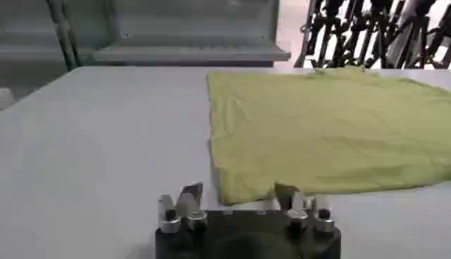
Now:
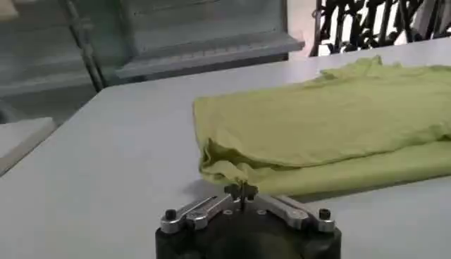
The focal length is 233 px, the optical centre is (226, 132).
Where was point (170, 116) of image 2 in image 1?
[152, 104]
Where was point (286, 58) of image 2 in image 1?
[271, 66]
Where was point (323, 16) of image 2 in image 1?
[310, 33]
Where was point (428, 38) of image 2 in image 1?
[400, 67]
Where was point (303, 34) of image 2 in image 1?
[291, 46]
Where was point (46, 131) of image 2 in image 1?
[3, 103]
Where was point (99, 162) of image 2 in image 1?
[66, 143]
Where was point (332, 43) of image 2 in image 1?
[316, 59]
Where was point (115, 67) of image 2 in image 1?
[93, 49]
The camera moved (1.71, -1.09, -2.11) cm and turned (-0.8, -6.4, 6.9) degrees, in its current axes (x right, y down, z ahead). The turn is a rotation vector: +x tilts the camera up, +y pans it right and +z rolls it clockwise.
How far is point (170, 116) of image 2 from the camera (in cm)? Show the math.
Match in image 1: (152, 104)
Lens distortion: small
Without the rotation = (152, 104) rotated by (0.8, 6.4, -6.9) degrees = (177, 109)
Disparity in x = 177 - 170 = 7 px, too small to triangulate
Estimated depth ~ 44.0 cm
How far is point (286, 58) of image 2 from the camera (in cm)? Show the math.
Match in image 1: (271, 66)
Lens distortion: small
Without the rotation = (271, 66) rotated by (0.8, 6.4, -6.9) degrees = (290, 54)
Disparity in x = 290 - 286 = 4 px, too small to triangulate
Estimated depth ~ 144.3 cm
